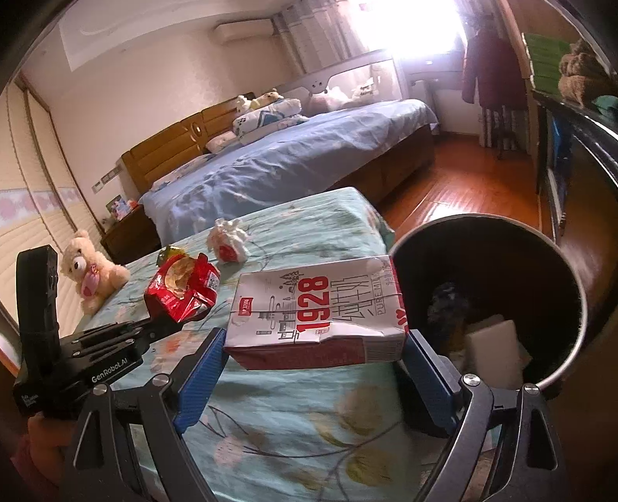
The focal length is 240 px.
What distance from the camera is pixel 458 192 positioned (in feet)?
3.976

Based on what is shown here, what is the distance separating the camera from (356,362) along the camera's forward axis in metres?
0.106

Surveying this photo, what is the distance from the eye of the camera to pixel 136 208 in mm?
1866

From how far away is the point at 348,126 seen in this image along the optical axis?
0.983m

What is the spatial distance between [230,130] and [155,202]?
5.897 ft

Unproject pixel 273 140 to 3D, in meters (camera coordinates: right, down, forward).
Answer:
(-0.204, -0.642, 1.279)

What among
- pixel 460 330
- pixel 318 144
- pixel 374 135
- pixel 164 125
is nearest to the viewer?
pixel 460 330

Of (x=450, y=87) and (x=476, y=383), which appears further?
(x=450, y=87)

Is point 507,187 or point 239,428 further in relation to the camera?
point 507,187

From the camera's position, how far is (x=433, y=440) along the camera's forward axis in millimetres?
111

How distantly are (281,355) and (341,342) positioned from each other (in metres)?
0.029

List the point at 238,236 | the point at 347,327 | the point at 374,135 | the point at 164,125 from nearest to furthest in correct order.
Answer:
the point at 347,327 → the point at 238,236 → the point at 374,135 → the point at 164,125

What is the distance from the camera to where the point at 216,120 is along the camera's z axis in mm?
2379

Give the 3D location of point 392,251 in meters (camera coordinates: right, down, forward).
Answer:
(0.078, 0.000, 0.216)

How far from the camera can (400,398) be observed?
0.146 m

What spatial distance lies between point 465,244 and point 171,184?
2056 millimetres

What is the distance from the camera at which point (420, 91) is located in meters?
1.717

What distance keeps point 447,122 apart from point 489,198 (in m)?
1.441

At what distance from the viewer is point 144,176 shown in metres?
1.991

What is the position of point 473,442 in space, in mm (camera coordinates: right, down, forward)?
(44, 50, 36)

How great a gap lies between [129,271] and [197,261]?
500 millimetres

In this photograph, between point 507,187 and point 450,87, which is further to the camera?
point 450,87

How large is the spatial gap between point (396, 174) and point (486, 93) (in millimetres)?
1153
